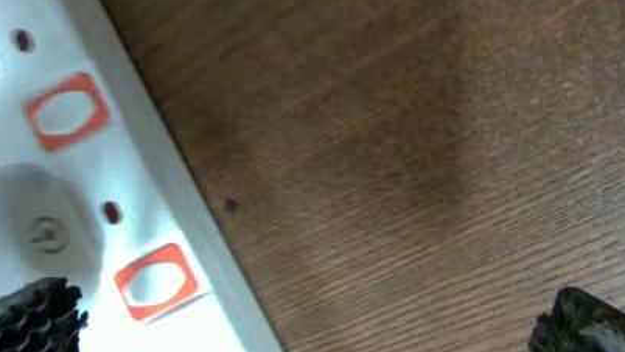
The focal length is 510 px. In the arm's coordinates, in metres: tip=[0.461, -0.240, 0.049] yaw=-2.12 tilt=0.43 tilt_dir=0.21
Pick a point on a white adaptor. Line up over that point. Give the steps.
White adaptor: at (72, 203)
Spot straight below the gripper: (369, 223)
Error right in the image ≈ -0.077 m
Error up in the image ≈ 0.007 m
Image right, in the arm's axes = (cos(yaw), sin(yaw)) = (cos(-2.12), sin(-2.12)) = (-0.522, -0.853)
Image up, in the arm's axes = (-sin(yaw), cos(yaw)) = (0.853, -0.522)
Move = error right · image right + error up · image up = -0.077 · (-0.522, -0.853) + 0.007 · (0.853, -0.522) = (0.046, 0.062) m
New position = tip + move = (0.461, -0.240) + (0.046, 0.062) = (0.507, -0.178) m
Length of the move = √(0.046² + 0.062²) = 0.077 m
Lined up already (within 0.02 m)? 0.077 ≥ 0.02, so no
